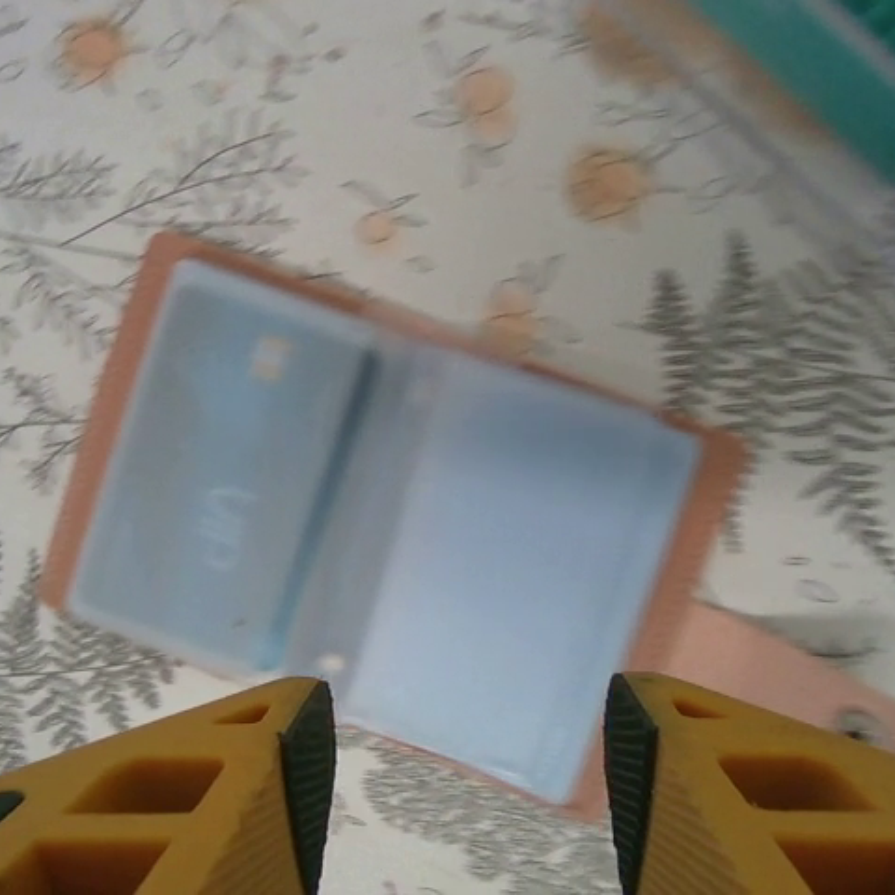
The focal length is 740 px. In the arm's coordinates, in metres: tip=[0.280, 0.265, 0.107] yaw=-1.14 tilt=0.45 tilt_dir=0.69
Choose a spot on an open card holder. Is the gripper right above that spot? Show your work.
Open card holder: pixel (502, 578)
Going straight down, the gripper lands at: (513, 574)
Error right in the picture: about -0.003 m
Error up in the picture: about -0.001 m
Picture right, in the arm's axes = (cos(yaw), sin(yaw)) = (cos(-1.14), sin(-1.14)) = (0.418, -0.909)
Picture up, in the arm's axes = (-sin(yaw), cos(yaw)) = (0.909, 0.418)
Move = error right * picture right + error up * picture up = -0.003 * (0.418, -0.909) + (-0.001) * (0.909, 0.418) = (-0.002, 0.002) m
New position = tip + move = (0.280, 0.265) + (-0.002, 0.002) = (0.278, 0.267) m
Length of the move = sqrt((-0.002)^2 + 0.002^2) = 0.003 m
Lined up (within 0.02 m)? 0.003 < 0.02, so yes
